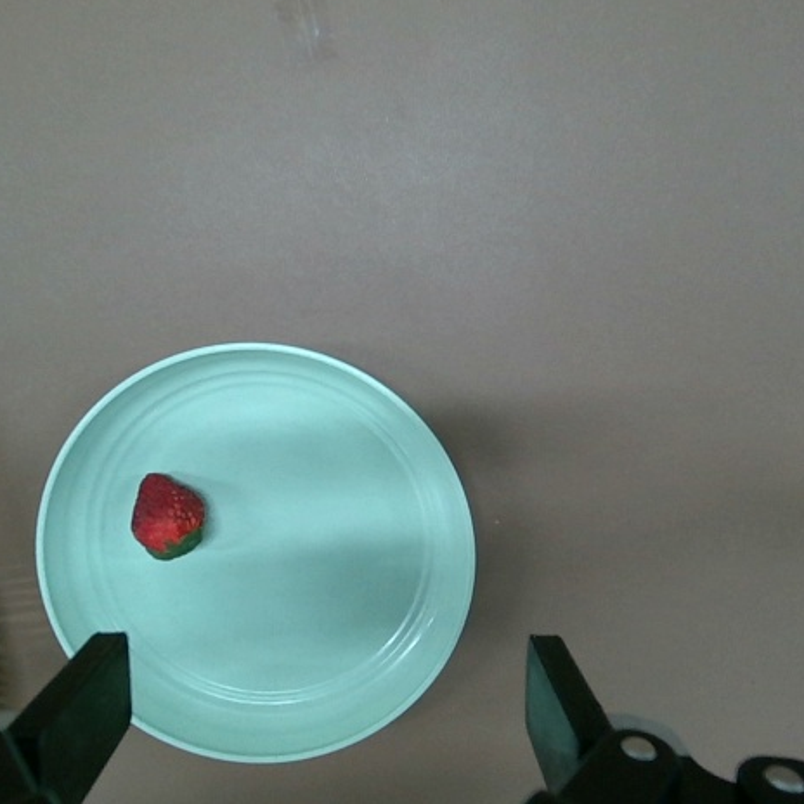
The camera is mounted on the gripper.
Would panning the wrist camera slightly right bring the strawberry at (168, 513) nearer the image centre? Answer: no
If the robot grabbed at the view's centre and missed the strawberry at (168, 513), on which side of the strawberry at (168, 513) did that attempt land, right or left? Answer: right
